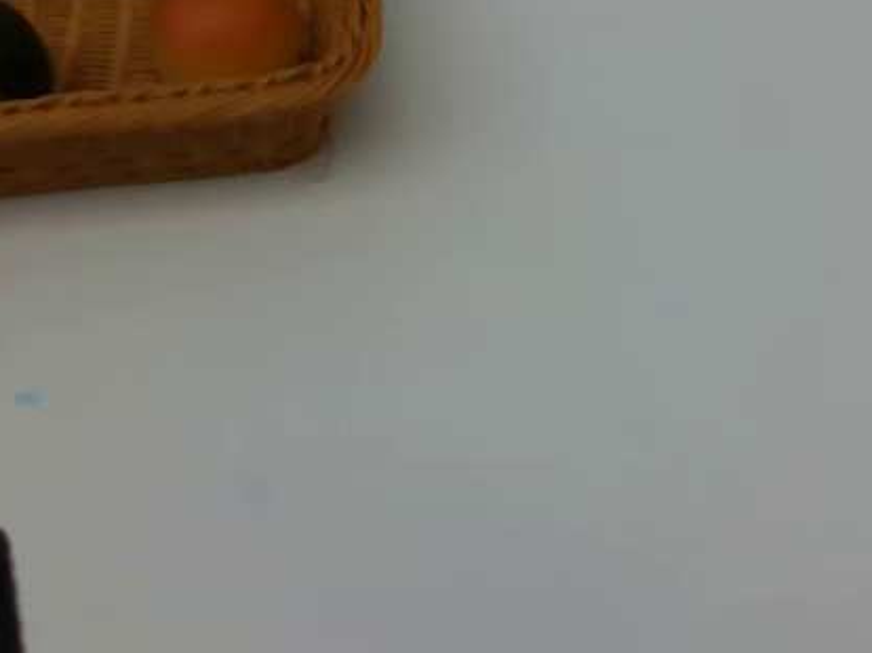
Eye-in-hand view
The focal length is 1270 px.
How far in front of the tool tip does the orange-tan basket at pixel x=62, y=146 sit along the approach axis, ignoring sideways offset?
39.4 centimeters

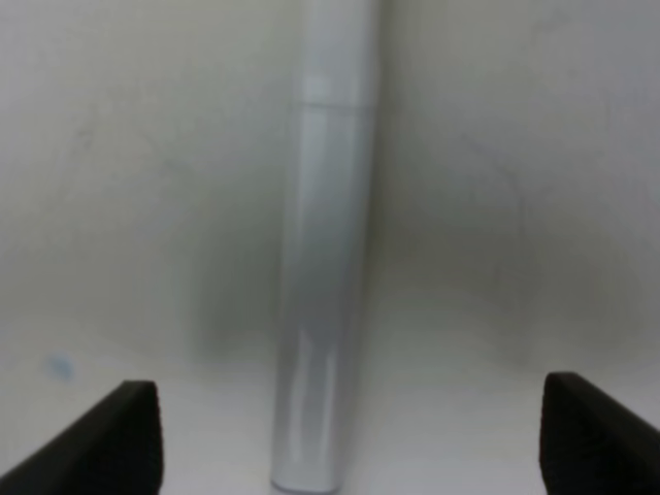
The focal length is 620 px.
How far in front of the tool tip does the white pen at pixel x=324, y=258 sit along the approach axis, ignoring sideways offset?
2.4 centimeters

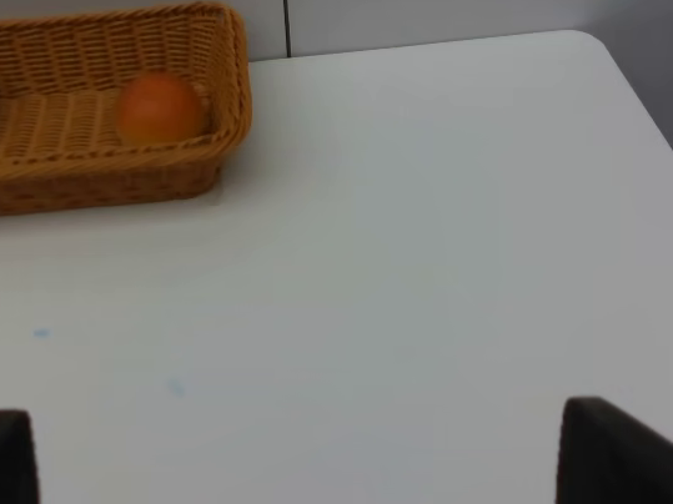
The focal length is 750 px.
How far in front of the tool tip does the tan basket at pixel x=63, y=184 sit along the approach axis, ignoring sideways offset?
39.4 centimeters

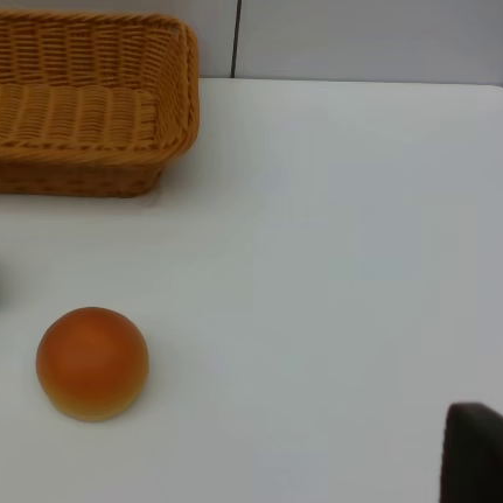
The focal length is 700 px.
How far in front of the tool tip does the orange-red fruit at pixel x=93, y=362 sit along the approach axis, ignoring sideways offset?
24.4 centimeters

